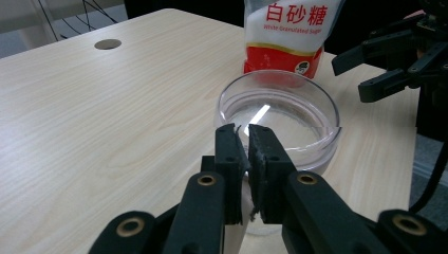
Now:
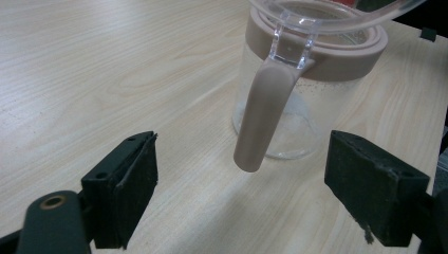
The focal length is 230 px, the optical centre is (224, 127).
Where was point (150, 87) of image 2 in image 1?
[137, 165]
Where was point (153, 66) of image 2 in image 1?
[140, 140]
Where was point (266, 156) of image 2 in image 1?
[247, 233]
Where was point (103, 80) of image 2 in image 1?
[92, 162]
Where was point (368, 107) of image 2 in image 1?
[341, 165]
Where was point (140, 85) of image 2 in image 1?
[127, 163]
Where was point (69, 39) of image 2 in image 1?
[59, 117]
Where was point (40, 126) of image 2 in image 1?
[33, 222]
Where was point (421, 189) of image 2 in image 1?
on the gripper
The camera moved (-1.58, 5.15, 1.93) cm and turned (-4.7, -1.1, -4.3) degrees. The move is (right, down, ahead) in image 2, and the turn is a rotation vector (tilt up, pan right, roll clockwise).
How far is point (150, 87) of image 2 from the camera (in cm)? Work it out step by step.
In image 1: (137, 165)
Lens distortion: small
Without the rotation = (137, 165) rotated by (4.7, 1.1, 4.3) degrees = (141, 139)
Shift in y = 139 - 87 = 52 px
Pixels from centre = 139 - 127 = 12 px
Depth = (focal length * move down - pixels from centre * move ahead) / shift = (230 * 5.15 - 12 * 1.93) / 52 = (1184.5 - 23.16) / 52 = 1161.34 / 52 = 22.3 cm
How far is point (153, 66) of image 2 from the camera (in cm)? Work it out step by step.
In image 1: (140, 140)
Lens distortion: small
Without the rotation = (140, 140) rotated by (4.7, 1.1, 4.3) degrees = (145, 115)
Shift in y = 115 - 66 = 49 px
Pixels from centre = 115 - 127 = -12 px
Depth = (focal length * move down - pixels from centre * move ahead) / shift = (230 * 5.15 - (-12) * 1.93) / 49 = (1184.5 - (-23.16)) / 49 = 1207.66 / 49 = 24.6 cm
